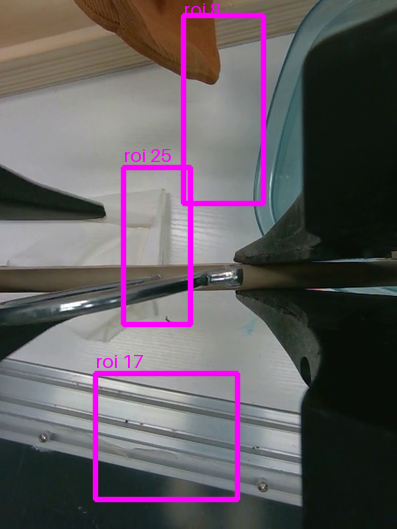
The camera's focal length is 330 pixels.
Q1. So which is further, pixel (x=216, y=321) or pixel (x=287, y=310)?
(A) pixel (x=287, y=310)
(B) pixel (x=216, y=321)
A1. (B) pixel (x=216, y=321)

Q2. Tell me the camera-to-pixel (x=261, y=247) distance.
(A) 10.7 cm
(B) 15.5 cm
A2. (A) 10.7 cm

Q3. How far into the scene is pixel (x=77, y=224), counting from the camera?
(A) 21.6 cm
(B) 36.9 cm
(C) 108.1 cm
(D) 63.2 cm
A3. (B) 36.9 cm

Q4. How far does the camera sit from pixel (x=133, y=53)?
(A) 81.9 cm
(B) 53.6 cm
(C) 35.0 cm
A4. (C) 35.0 cm

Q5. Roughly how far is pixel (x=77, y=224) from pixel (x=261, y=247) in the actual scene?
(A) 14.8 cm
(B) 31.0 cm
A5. (B) 31.0 cm

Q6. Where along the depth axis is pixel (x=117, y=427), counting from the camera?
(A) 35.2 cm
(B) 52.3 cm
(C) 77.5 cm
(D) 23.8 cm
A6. (A) 35.2 cm

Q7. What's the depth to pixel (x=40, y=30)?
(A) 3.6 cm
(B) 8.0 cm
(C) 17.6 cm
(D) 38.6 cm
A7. (D) 38.6 cm

